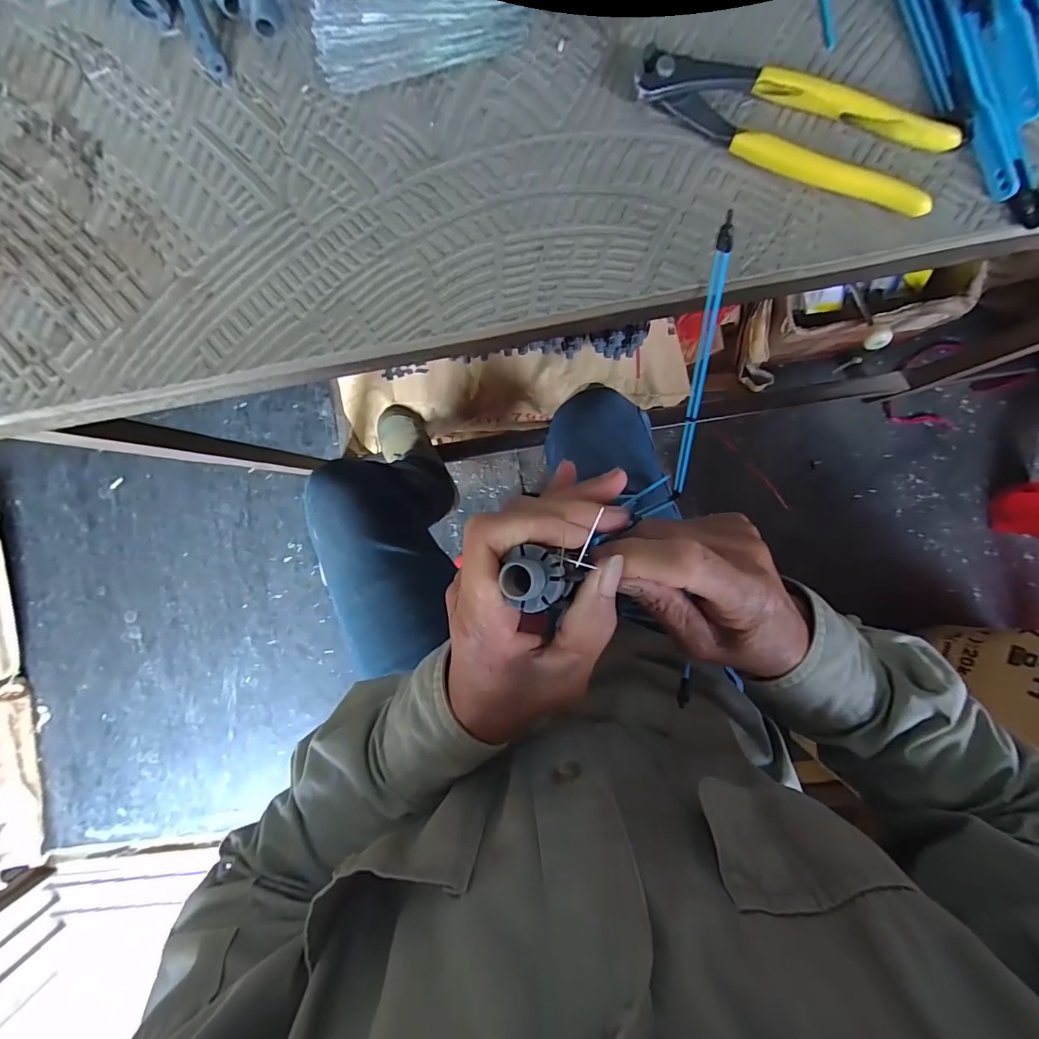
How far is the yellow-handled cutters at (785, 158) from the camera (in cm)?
24.8
